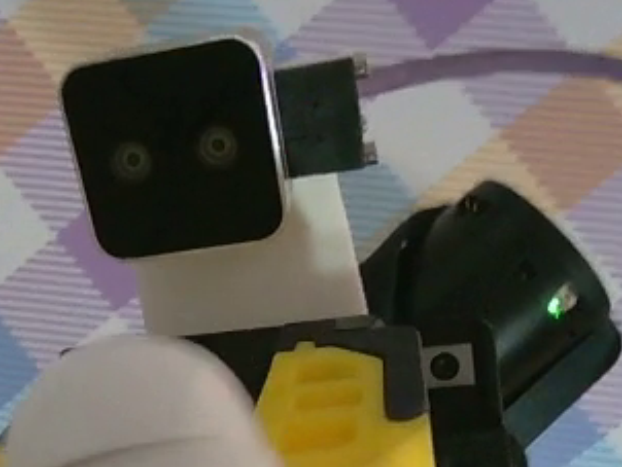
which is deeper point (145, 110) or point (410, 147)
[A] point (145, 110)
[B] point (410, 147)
[B]
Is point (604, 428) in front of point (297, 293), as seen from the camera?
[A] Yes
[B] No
[B]
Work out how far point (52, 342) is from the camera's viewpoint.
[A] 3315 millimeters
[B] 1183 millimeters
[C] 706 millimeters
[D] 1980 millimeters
[C]
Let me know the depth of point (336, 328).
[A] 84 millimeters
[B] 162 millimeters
[B]
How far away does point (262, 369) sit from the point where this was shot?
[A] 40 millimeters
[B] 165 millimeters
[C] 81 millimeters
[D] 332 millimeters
[B]
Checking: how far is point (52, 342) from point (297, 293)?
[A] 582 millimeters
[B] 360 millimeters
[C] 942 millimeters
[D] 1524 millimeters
[A]
